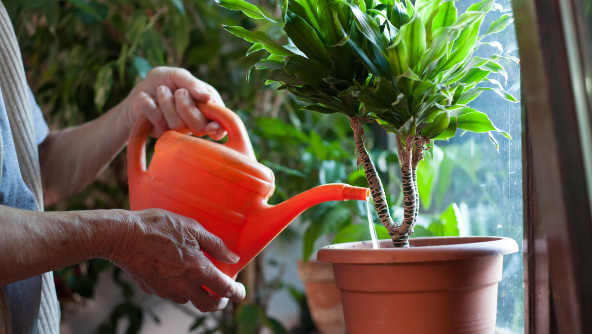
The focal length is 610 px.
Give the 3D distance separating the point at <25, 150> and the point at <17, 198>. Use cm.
around 14.6 centimeters
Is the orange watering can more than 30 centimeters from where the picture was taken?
yes
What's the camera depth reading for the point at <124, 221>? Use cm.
around 73.7 centimeters
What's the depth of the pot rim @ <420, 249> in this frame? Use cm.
around 67.7 centimeters
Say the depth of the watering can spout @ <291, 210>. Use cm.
around 77.9 centimeters
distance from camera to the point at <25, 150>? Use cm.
around 95.3 centimeters
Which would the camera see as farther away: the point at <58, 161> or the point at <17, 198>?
the point at <58, 161>
